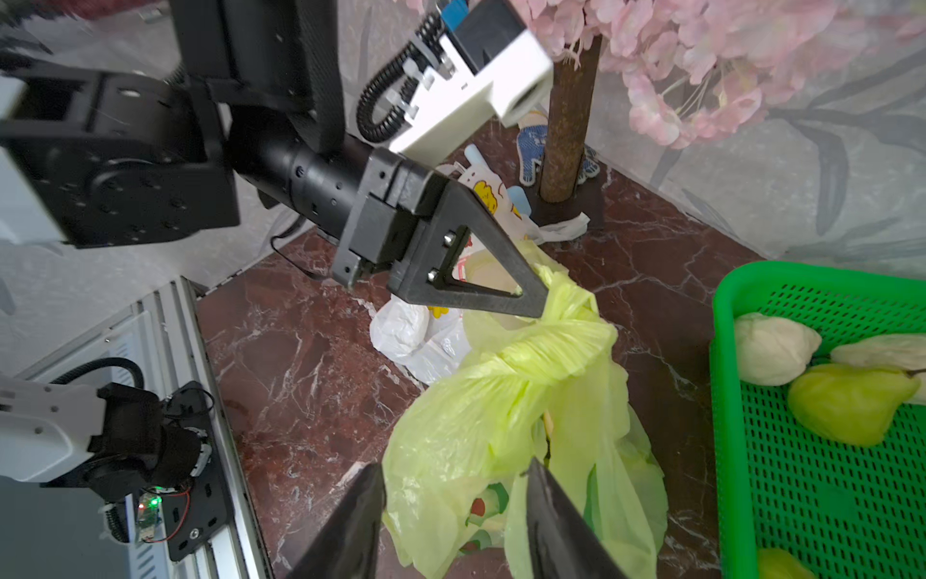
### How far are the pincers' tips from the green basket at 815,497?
438 mm

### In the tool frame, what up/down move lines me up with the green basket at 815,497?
220 mm down

